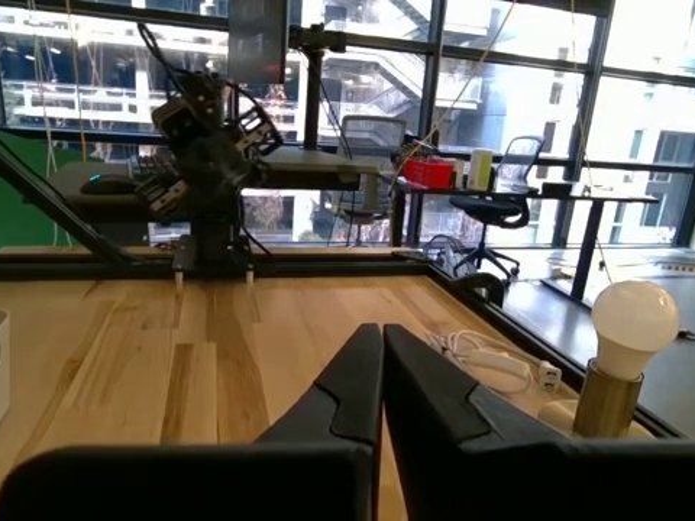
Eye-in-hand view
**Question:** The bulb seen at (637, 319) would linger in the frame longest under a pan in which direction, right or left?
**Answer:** Right

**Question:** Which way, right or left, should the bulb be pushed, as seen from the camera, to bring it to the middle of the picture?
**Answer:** Left

